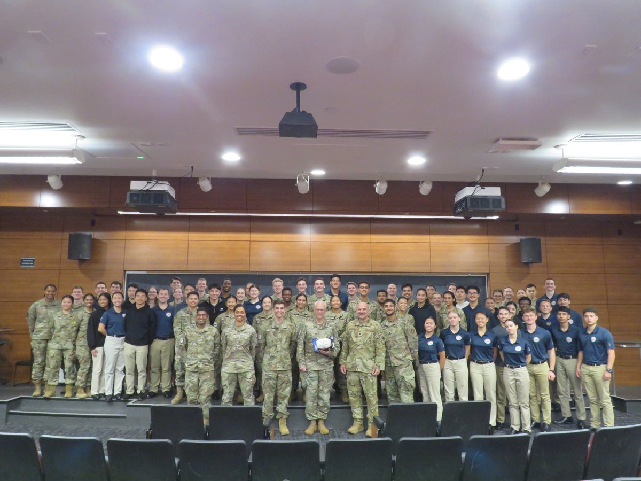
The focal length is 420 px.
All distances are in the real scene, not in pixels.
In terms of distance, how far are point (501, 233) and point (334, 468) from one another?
691cm

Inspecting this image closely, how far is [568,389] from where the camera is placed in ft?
19.4

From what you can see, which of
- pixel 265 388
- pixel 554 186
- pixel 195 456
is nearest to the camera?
pixel 195 456

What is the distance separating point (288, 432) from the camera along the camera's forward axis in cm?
518

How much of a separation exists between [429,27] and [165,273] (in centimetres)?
684

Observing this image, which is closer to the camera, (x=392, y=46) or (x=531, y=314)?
(x=392, y=46)

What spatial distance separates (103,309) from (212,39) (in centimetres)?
473

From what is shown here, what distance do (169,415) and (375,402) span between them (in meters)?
2.49

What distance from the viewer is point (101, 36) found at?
322 cm

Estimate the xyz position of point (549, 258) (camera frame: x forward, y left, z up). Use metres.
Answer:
(8.59, -4.71, -0.37)

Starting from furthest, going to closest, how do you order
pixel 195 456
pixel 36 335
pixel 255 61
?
pixel 36 335 > pixel 255 61 > pixel 195 456

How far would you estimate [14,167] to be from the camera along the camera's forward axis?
6.95 meters

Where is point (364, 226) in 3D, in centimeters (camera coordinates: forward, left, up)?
(845, -88, 28)

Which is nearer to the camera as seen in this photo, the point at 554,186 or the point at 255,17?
the point at 255,17

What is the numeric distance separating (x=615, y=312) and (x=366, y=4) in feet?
28.1

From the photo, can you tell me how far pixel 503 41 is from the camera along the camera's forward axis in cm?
327

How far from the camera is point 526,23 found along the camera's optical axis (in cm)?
305

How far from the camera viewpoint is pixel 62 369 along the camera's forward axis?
274 inches

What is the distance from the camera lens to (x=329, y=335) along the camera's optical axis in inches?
208

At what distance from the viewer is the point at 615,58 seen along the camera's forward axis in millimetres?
3488

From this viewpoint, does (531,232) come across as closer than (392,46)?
No

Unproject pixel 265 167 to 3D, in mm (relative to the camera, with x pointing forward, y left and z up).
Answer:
(6891, 910, 1209)

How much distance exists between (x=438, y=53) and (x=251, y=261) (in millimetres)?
5668
